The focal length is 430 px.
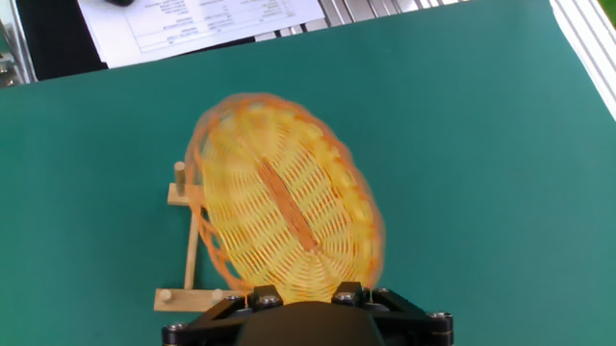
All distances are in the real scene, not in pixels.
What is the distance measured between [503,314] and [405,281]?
0.138 m

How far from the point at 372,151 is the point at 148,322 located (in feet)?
1.097

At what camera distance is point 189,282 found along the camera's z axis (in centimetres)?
46.0

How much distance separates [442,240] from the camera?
1.845ft

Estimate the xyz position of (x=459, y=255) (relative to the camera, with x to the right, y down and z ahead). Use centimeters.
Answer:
(19.1, 9.8, 56.2)

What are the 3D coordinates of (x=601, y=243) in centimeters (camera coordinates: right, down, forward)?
(41.8, 9.3, 62.8)

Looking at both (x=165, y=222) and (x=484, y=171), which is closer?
(x=165, y=222)

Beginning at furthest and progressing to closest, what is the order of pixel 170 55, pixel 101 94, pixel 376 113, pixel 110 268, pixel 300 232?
pixel 376 113, pixel 170 55, pixel 101 94, pixel 110 268, pixel 300 232

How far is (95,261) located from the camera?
44.9cm

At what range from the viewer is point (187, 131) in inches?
20.44

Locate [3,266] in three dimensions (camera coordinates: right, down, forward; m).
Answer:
(-0.303, 0.086, 0.427)

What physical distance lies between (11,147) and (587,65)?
85.1 centimetres

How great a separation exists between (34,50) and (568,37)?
806 mm

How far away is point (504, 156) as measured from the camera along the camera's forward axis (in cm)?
63.2

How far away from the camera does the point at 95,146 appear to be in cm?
48.6

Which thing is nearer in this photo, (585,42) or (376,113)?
(376,113)

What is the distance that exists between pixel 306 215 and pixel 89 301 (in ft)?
0.790

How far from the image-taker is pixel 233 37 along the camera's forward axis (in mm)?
575

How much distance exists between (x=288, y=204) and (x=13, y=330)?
0.290m

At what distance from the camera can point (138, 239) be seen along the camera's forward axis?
18.38 inches

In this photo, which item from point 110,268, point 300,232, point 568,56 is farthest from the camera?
point 568,56

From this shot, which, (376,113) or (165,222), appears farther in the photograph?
(376,113)

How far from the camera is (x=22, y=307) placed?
16.53 inches
